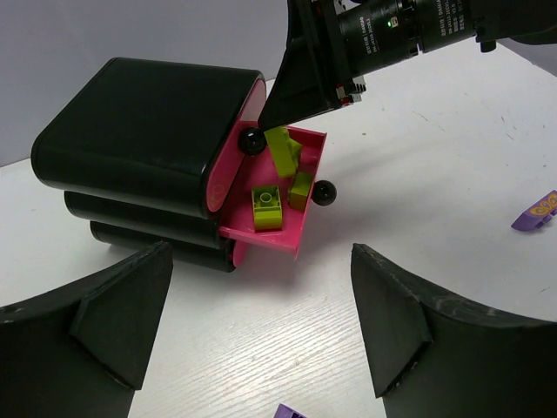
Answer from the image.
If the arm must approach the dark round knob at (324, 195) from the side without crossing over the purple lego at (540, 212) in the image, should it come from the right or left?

Left

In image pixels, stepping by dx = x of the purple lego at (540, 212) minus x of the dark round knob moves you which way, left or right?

Right

